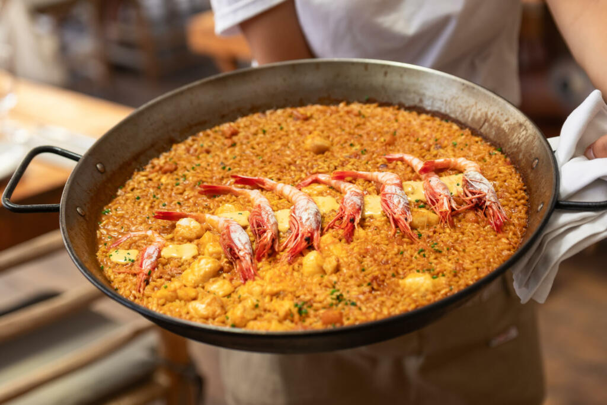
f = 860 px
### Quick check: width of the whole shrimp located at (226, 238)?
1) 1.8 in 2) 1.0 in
2

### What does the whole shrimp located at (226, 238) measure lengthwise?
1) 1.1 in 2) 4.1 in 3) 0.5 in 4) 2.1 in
2

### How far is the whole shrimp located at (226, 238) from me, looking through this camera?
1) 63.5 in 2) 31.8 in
2

